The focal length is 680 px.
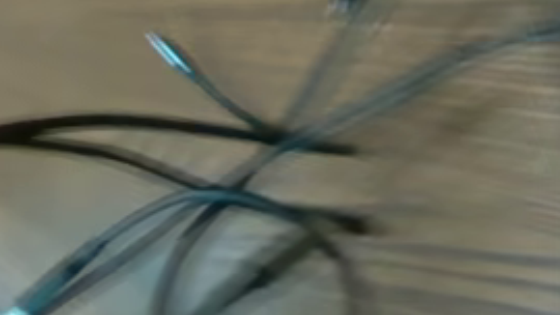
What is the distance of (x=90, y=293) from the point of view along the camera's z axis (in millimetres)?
581

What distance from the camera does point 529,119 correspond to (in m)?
0.26

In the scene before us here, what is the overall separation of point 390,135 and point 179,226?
19.7cm

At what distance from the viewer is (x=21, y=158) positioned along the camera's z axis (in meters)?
0.67

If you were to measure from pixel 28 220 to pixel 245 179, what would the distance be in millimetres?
364

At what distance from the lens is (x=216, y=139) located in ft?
1.36

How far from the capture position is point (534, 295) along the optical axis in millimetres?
271

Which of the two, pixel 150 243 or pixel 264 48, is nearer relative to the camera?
pixel 264 48

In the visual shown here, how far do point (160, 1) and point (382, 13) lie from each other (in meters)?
0.19

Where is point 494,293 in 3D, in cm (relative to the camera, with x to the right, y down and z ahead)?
(8.9, 5.7, 28.4)

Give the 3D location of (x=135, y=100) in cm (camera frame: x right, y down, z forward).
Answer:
(-10.4, -4.1, 48.0)

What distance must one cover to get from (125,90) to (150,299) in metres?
0.16

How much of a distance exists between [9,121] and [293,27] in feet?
1.42

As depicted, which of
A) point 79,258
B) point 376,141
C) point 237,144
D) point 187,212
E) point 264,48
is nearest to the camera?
point 376,141

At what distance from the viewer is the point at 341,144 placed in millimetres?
337

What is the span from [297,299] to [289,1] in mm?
163

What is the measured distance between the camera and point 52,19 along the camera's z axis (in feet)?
1.86

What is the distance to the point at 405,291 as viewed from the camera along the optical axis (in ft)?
1.05

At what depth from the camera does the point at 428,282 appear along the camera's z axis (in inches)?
12.18

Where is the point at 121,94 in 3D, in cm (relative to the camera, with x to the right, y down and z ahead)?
(-11.8, -4.7, 49.4)

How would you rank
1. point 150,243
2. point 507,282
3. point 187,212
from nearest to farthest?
point 507,282
point 187,212
point 150,243

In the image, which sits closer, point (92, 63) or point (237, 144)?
point (237, 144)
